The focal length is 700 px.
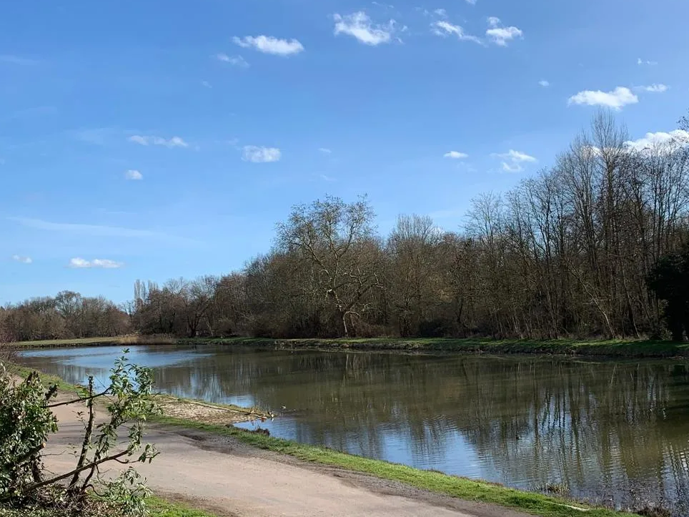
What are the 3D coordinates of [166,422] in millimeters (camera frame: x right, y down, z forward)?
(-5374, 4956, 21306)

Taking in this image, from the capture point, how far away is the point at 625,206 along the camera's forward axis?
4855 cm

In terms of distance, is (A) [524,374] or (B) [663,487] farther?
(A) [524,374]

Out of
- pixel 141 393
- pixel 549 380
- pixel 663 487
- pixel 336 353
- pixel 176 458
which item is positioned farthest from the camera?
pixel 336 353

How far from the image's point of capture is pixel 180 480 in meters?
12.1

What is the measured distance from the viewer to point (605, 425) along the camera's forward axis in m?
18.5

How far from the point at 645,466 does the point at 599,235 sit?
39.0 meters

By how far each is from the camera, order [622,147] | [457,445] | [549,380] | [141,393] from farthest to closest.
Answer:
[622,147], [549,380], [457,445], [141,393]

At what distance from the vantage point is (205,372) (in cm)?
4697

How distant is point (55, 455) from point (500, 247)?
47090 millimetres

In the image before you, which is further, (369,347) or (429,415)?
(369,347)

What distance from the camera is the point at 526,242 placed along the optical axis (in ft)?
184

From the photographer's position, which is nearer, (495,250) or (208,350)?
(495,250)

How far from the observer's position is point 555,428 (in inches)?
735

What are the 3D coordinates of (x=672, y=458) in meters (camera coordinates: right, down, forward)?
(6.58, 4.01, 13.88)

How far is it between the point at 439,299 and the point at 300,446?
4973cm

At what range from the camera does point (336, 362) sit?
162 ft

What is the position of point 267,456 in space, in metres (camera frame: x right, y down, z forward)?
(-1.63, 4.23, 14.98)

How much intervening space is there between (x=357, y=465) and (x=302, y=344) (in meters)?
57.3

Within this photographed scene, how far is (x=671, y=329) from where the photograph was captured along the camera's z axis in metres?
40.7

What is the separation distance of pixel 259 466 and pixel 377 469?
2306 mm

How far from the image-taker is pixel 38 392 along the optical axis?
334 inches

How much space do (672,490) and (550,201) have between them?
145ft
